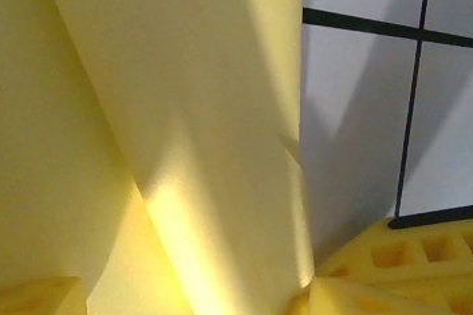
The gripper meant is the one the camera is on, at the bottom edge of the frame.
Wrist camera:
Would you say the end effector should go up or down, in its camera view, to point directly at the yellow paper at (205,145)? Up
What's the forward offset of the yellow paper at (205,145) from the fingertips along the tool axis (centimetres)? 2.0 cm
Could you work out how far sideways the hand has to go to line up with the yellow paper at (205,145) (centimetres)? 0.2 cm right
